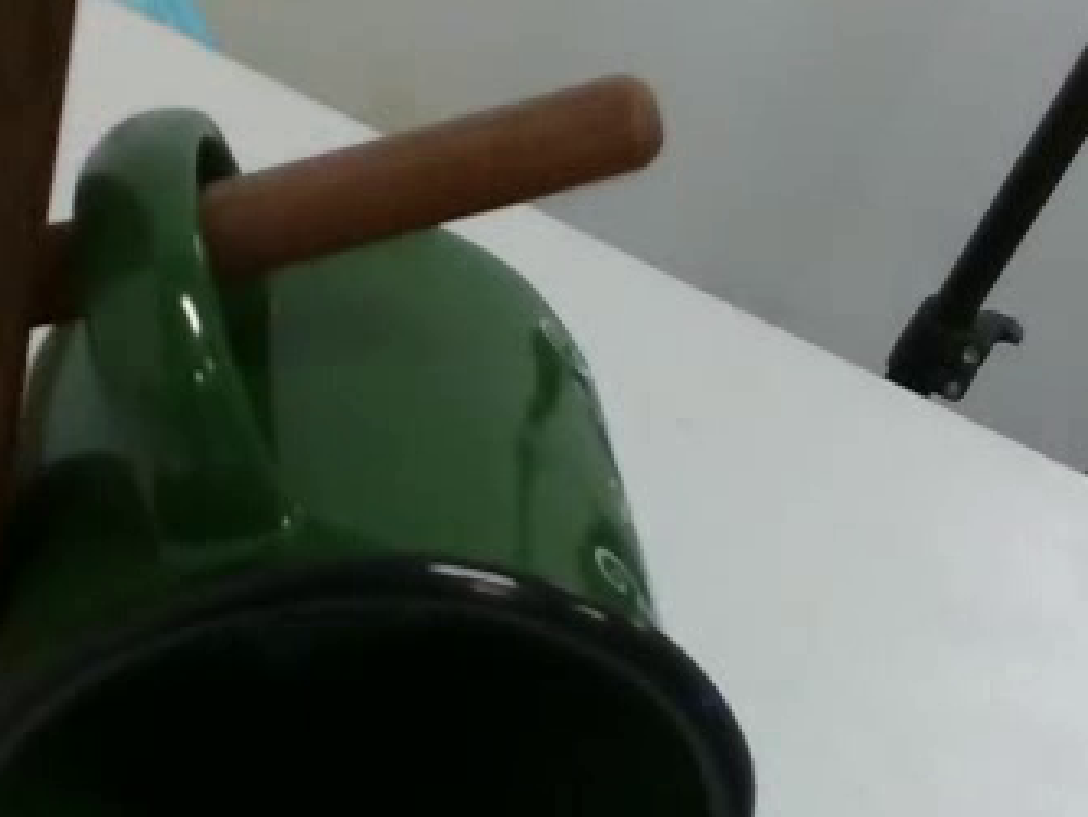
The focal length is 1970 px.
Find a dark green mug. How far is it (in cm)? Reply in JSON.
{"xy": [325, 616], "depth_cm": 18.9}
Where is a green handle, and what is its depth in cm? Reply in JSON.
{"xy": [164, 328], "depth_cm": 18.9}
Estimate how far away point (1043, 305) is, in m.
1.074
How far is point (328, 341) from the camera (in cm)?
21.5
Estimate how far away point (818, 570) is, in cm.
60.2
